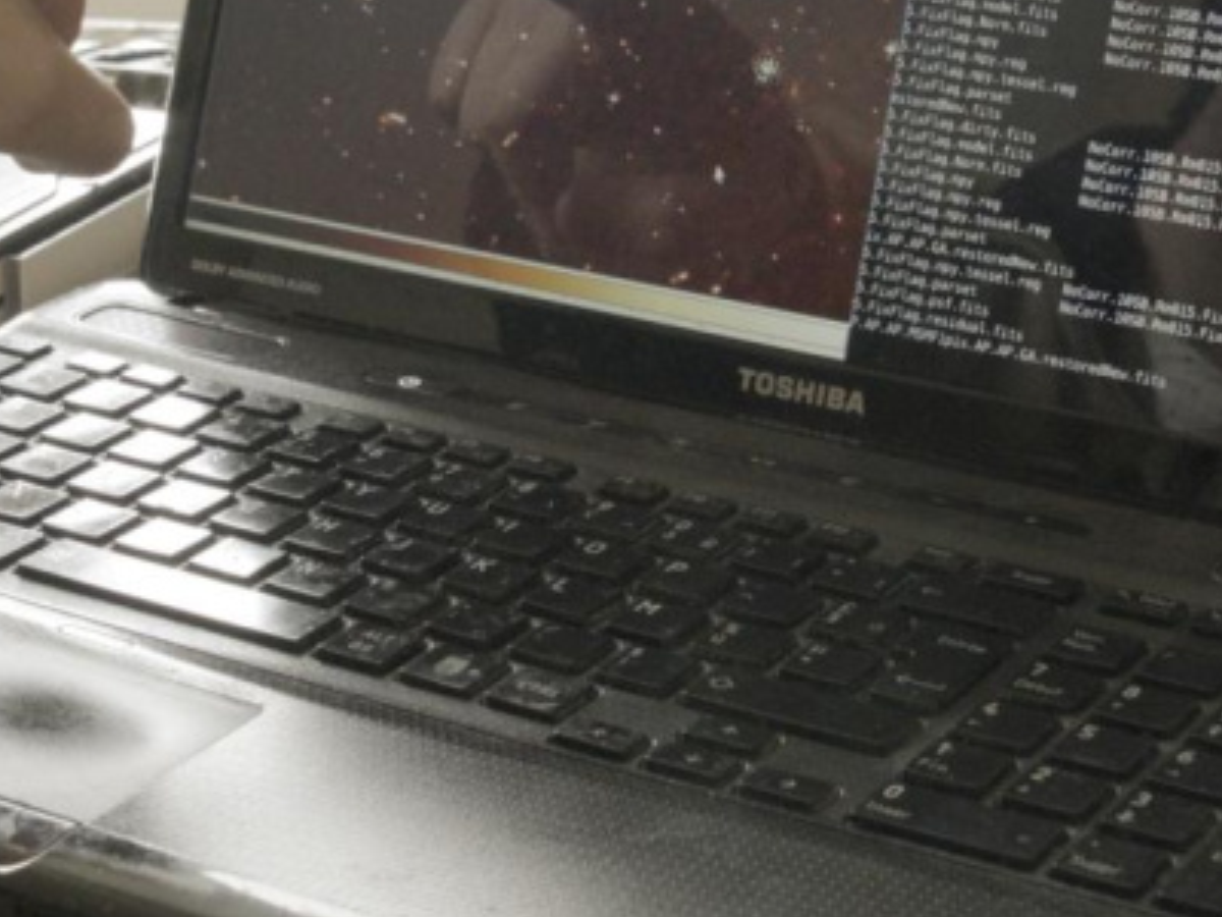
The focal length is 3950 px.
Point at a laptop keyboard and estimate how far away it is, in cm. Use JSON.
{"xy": [649, 615], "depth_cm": 73.9}
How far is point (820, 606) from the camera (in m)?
0.74
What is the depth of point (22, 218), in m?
0.96
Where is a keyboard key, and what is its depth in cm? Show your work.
Location: (178, 594)
Edge pixels: (32, 557), (325, 631)
Size in pixels = √((325 - 32)² + (631 - 557)²) = 302 px
Real size ≈ 5.8 cm
Depth = focal length · real size / size in pixels = 3950 · 5.8 / 302 = 75.9 cm
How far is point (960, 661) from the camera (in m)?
0.72
